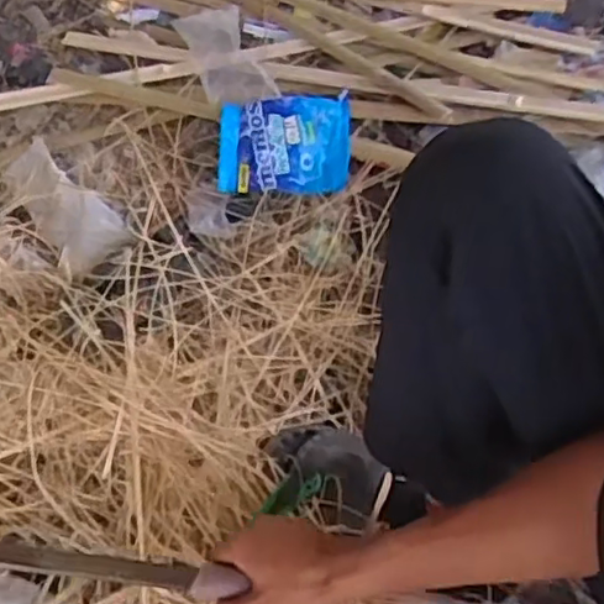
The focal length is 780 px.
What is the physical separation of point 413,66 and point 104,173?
0.510m

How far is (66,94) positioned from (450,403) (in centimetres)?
81.1

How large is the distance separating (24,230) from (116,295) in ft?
0.668

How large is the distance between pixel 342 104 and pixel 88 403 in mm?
586

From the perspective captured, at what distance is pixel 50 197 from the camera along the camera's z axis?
108.4cm

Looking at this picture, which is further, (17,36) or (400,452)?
(17,36)

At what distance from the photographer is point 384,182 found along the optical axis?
111.0cm

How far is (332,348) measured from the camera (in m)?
0.989

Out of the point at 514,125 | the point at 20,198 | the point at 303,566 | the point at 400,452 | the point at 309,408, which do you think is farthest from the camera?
the point at 20,198

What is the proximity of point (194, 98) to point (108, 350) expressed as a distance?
483 mm

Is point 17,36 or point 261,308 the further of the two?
point 17,36

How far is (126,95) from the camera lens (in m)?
1.181

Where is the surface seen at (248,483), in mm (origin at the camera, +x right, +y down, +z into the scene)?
(-57, 189, 842)

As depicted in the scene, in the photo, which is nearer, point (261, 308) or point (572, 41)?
point (261, 308)

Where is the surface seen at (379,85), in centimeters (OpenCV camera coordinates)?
(11.7, -32.5, 116.2)

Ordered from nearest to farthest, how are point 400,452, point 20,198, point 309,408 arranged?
point 400,452, point 309,408, point 20,198

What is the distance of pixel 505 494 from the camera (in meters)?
0.562

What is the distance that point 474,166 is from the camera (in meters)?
0.528

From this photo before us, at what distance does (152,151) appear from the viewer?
1.124 meters

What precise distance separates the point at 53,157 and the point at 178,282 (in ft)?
1.188

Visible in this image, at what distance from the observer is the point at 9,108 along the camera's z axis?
1193 mm

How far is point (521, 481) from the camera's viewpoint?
1.840ft

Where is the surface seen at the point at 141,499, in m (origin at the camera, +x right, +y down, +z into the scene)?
(-0.163, 0.198, 0.804)
